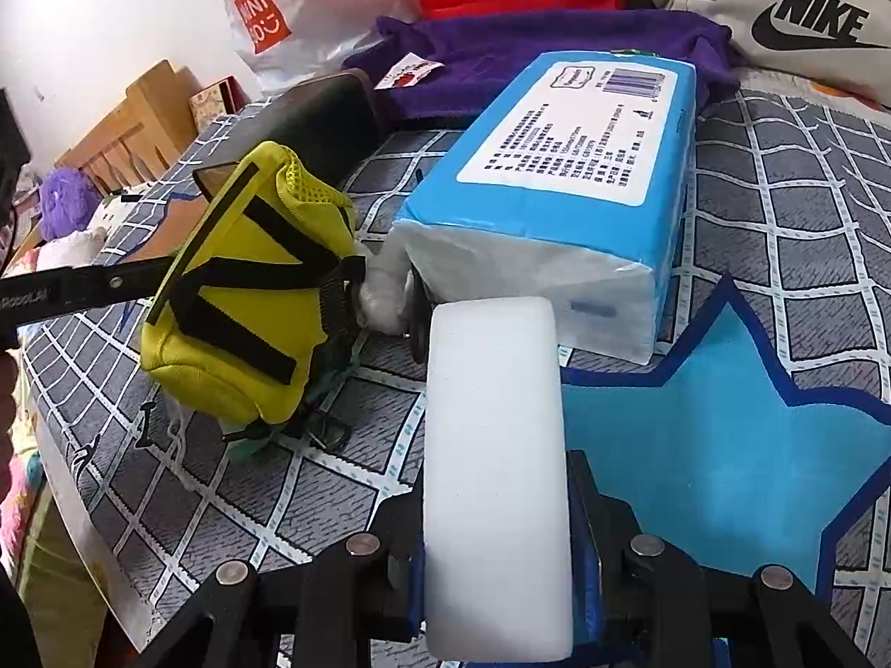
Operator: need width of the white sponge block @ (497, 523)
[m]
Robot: 0.031 metres
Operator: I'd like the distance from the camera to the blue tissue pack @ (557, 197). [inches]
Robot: 5.0 inches
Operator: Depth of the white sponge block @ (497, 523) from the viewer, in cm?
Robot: 8.6 centimetres
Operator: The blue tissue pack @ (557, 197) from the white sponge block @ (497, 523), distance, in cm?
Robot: 9.4 centimetres
